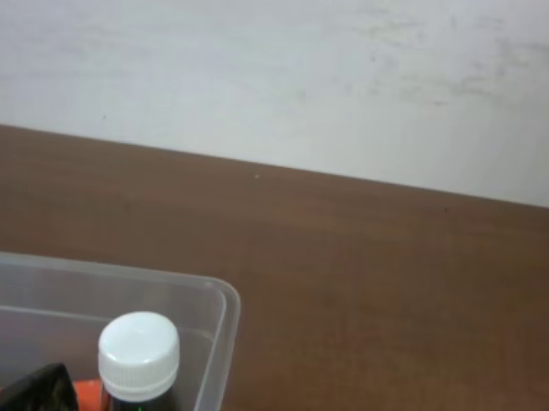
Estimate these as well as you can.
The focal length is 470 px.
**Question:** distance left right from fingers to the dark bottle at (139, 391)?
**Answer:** 2.4 inches to the left.

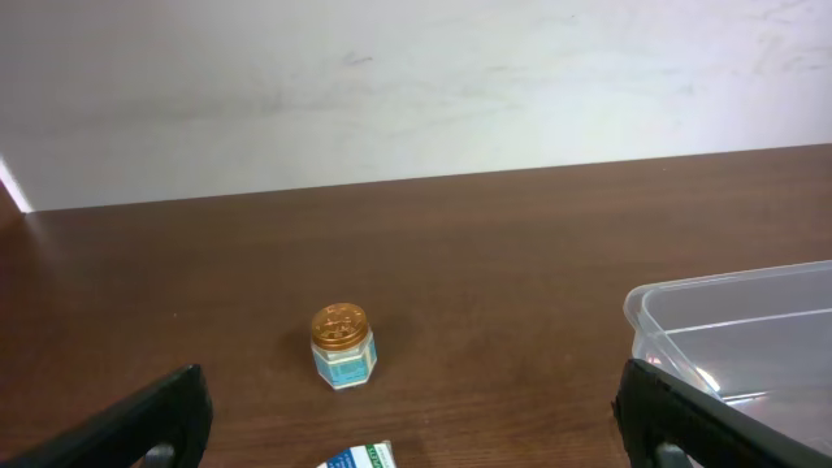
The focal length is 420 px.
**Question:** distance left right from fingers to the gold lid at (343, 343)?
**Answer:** 1.9 inches to the left.

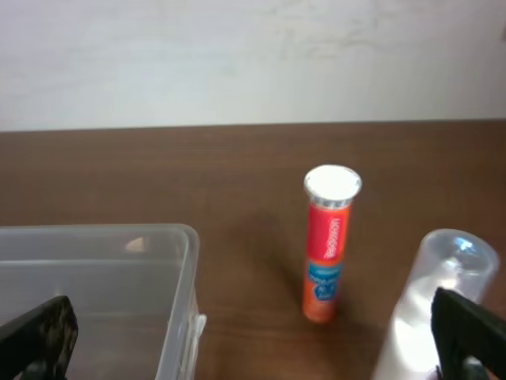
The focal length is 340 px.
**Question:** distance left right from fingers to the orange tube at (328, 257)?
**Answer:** 2.4 inches to the right.

